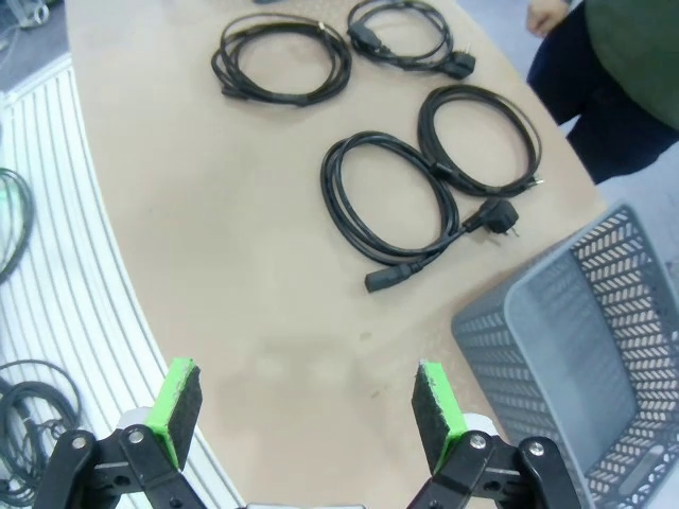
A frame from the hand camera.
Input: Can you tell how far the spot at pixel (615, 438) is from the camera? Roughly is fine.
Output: 39 cm, roughly.
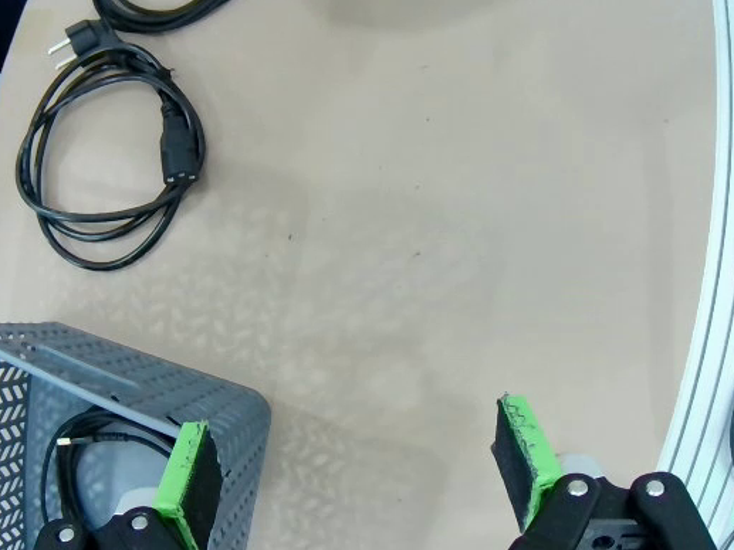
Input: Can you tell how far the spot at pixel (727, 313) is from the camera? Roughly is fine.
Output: 31 cm, roughly.
